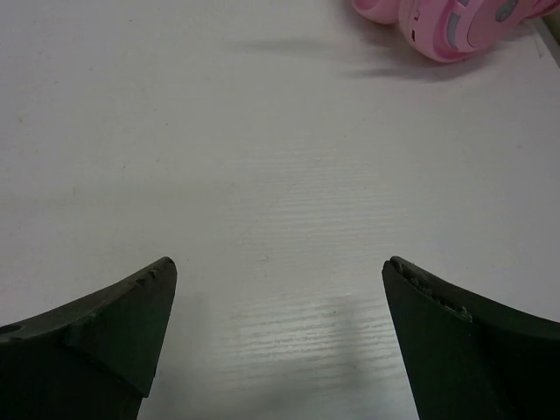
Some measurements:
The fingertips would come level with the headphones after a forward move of 16.5 centimeters.
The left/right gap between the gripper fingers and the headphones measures 11.9 centimeters right.
